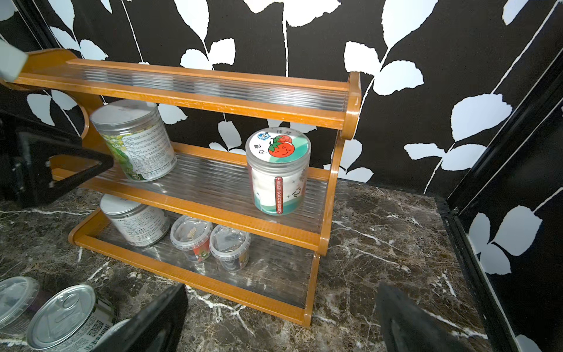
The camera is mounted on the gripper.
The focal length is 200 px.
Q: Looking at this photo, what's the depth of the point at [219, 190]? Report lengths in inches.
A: 12.6 in
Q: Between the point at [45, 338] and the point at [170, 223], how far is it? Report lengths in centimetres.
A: 21.6 cm
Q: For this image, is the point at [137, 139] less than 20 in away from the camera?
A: yes
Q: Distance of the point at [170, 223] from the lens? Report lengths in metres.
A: 0.433 m
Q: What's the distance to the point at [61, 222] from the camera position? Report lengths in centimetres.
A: 46.1 cm
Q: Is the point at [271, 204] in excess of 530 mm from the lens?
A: no
